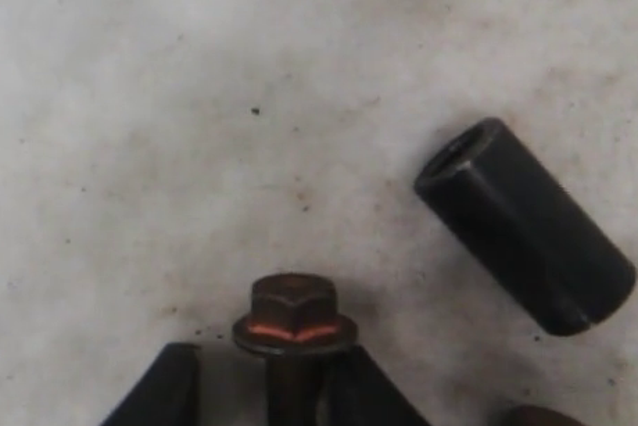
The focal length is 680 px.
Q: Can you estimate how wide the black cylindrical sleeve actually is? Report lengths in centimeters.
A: about 1.7 centimetres
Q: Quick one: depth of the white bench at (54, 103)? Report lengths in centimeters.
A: about 11.9 centimetres
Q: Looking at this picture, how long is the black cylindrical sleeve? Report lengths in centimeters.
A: about 3.6 centimetres
